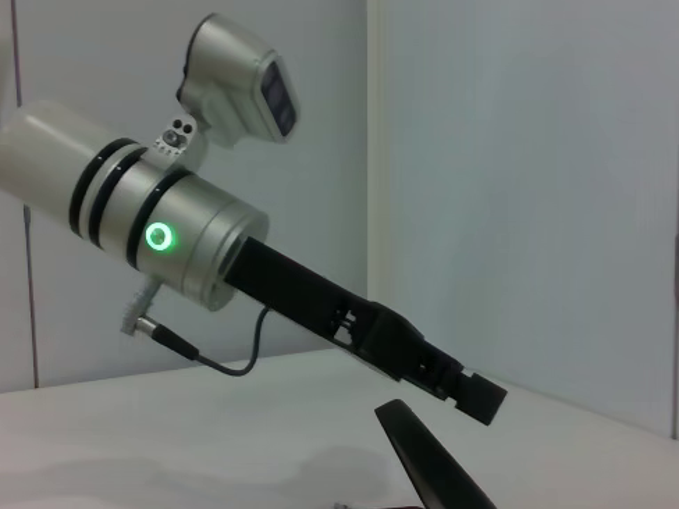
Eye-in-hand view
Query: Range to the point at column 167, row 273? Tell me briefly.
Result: Depth: 41.5 cm.
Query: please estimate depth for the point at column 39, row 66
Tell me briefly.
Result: 78.2 cm.
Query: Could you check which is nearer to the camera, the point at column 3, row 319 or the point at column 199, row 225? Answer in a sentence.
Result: It's the point at column 199, row 225.
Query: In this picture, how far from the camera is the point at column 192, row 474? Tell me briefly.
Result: Roughly 60.4 cm from the viewpoint.
